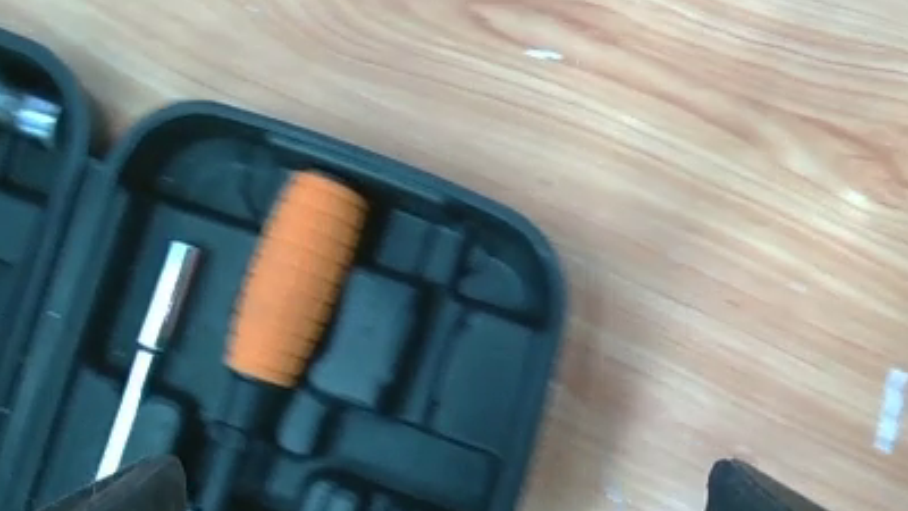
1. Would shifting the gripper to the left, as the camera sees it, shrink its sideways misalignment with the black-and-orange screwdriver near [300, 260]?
Yes.
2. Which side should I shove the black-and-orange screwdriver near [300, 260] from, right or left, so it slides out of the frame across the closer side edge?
Right.
